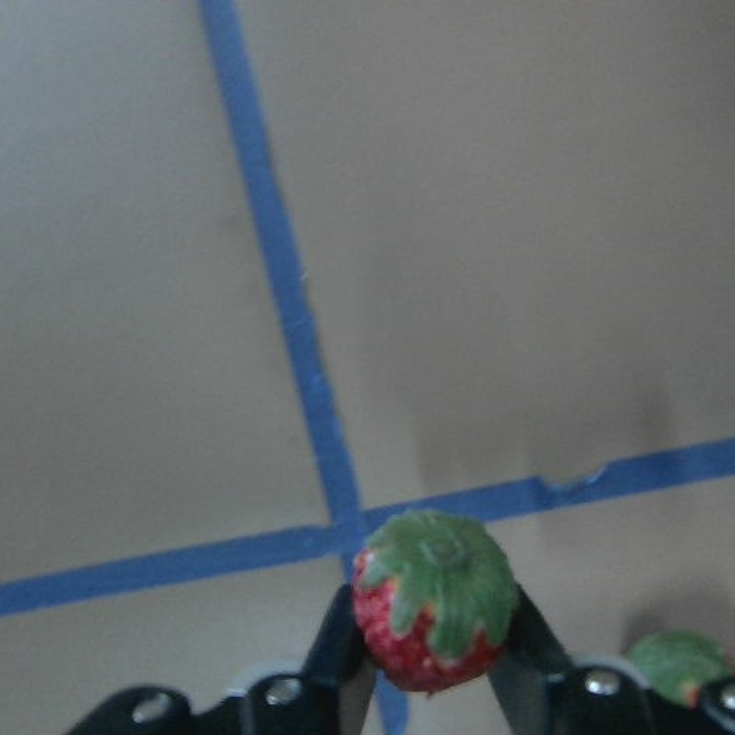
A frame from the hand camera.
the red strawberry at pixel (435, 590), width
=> About 3.0 cm.
